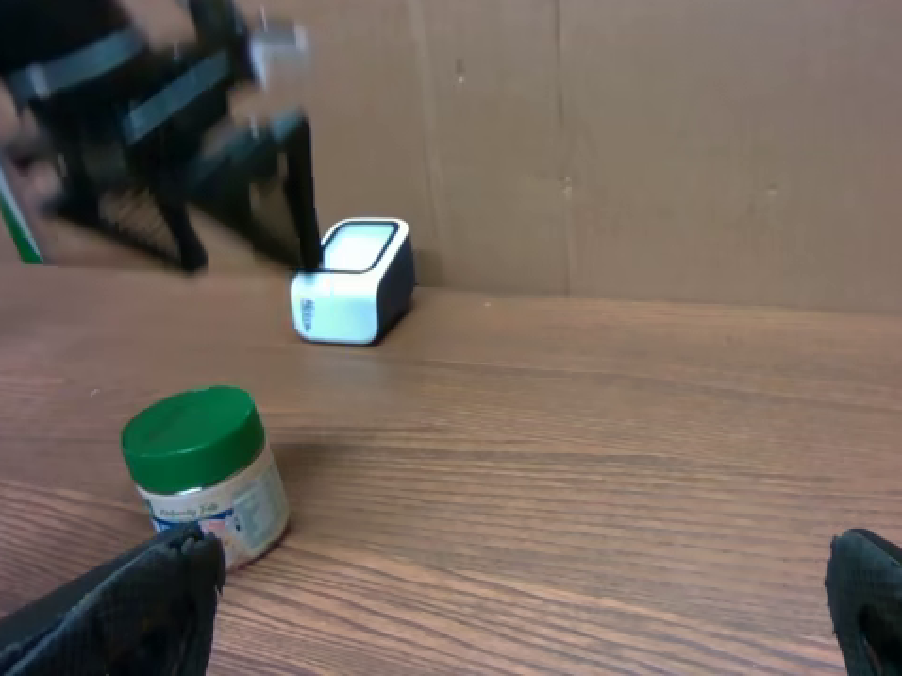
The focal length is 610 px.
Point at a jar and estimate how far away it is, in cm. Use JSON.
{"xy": [195, 448], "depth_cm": 29.7}
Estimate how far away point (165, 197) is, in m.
0.245
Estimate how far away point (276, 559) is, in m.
0.341
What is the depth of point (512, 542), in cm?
34.2
